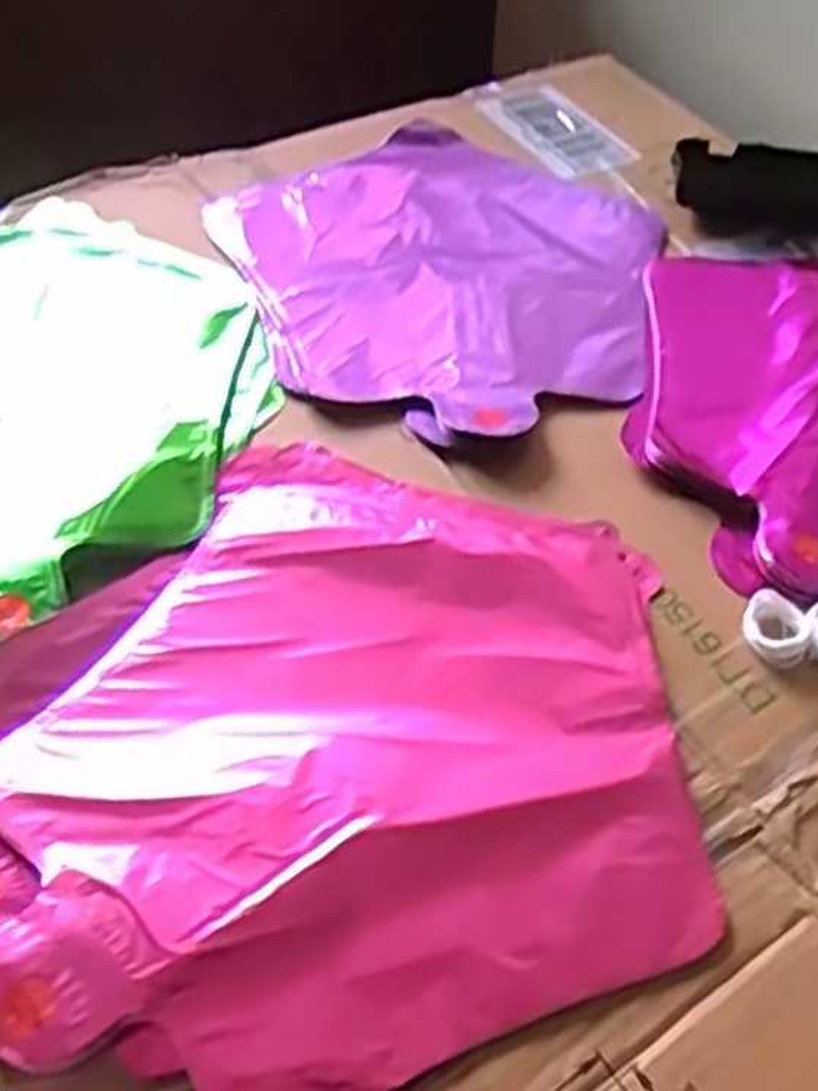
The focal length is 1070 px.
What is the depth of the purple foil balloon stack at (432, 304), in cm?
55.9
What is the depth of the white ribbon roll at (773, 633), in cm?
41.7
